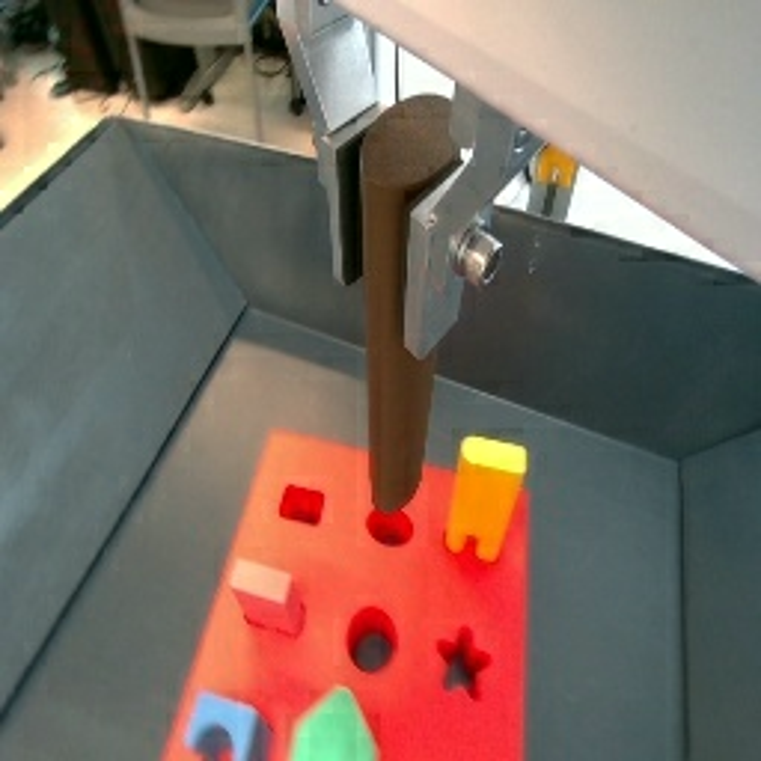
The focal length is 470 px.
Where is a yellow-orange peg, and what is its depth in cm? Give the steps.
Position in the image: (489, 474)
Opposite edges: (457, 493), (512, 505)
Apparent size = √((512 - 457)² + (505 - 493)²) = 56 px
Real size ≈ 3.6 cm
Distance from the camera = focal length × real size / apparent size = 470 × 3.6 / 56 = 30.2 cm
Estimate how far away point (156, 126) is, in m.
0.501
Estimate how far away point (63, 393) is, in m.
0.427
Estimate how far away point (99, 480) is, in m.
0.431
